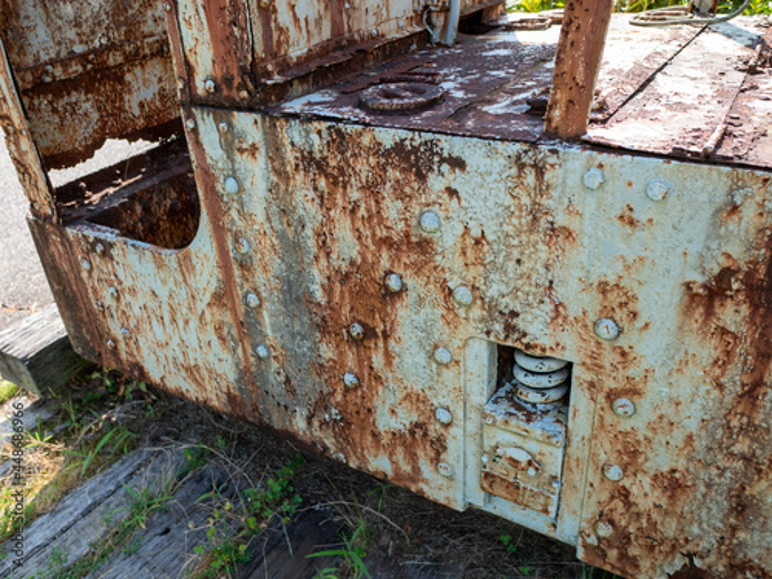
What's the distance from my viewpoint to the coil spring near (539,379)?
The depth is 2.12 meters.

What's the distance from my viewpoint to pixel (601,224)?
The depth is 1.87 meters.

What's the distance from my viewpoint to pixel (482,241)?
The depth is 2.00 meters.

